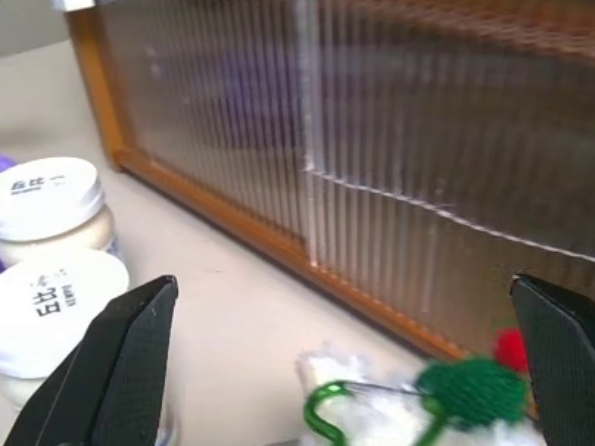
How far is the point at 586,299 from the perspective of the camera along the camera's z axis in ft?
0.302

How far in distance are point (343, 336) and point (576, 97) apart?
167 mm

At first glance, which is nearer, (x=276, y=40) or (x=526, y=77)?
(x=526, y=77)

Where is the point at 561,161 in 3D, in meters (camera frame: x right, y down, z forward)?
(0.085, -0.020, 0.188)

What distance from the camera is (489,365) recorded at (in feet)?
0.533

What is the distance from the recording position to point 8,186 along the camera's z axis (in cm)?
26.3

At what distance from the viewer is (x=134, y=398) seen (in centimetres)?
8.3

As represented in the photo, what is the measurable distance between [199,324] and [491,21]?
0.208 meters

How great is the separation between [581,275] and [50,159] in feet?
0.782

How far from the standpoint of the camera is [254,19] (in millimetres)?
269

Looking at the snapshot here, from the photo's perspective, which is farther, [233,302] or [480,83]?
[233,302]

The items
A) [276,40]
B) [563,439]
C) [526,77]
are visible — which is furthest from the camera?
[276,40]

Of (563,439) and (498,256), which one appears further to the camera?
(498,256)

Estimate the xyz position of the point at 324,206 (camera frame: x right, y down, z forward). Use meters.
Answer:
(0.013, -0.008, 0.287)

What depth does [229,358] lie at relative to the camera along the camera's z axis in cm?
29.0

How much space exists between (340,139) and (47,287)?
0.135 m

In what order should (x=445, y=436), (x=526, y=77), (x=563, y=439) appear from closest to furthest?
(x=563, y=439) < (x=445, y=436) < (x=526, y=77)

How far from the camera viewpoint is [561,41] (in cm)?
17.5

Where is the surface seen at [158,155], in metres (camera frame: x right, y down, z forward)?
(-0.097, -0.047, 0.408)

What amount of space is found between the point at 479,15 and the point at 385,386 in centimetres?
12.1

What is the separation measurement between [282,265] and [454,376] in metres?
0.200

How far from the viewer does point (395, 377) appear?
0.547 ft

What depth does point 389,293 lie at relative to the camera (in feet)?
0.908
